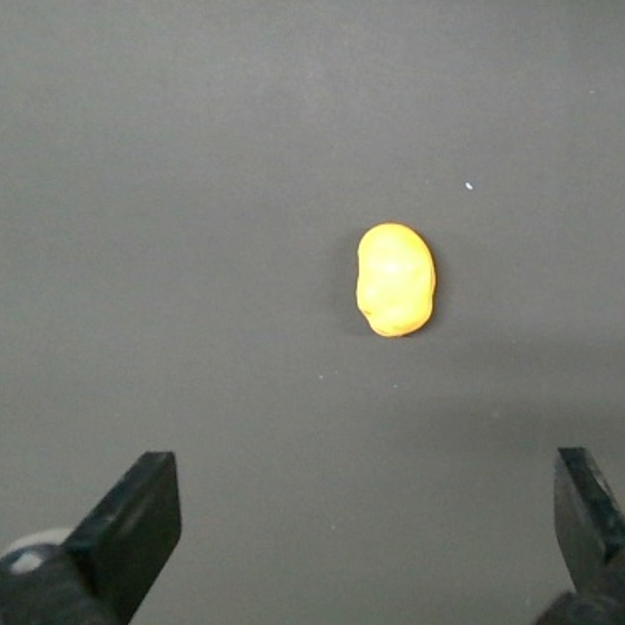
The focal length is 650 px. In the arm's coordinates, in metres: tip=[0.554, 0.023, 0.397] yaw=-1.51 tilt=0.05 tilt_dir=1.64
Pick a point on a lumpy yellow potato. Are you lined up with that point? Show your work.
Lumpy yellow potato: at (394, 281)
Going straight down, the gripper lands at: (417, 286)
Gap right in the image ≈ -0.018 m
Gap up in the image ≈ 0.004 m
Image right, in the arm's axes = (cos(yaw), sin(yaw)) = (cos(-1.51), sin(-1.51)) = (0.061, -0.998)
Image up, in the arm's axes = (-sin(yaw), cos(yaw)) = (0.998, 0.061)
Move = gap right * image right + gap up * image up = -0.018 * (0.061, -0.998) + 0.004 * (0.998, 0.061) = (0.003, 0.018) m
Goal = tip + move = (0.554, 0.023) + (0.003, 0.018) = (0.557, 0.041) m
Distance to move = sqrt(0.003^2 + 0.018^2) = 0.018 m
Lined up (within 0.02 m)? 0.018 < 0.02, so yes
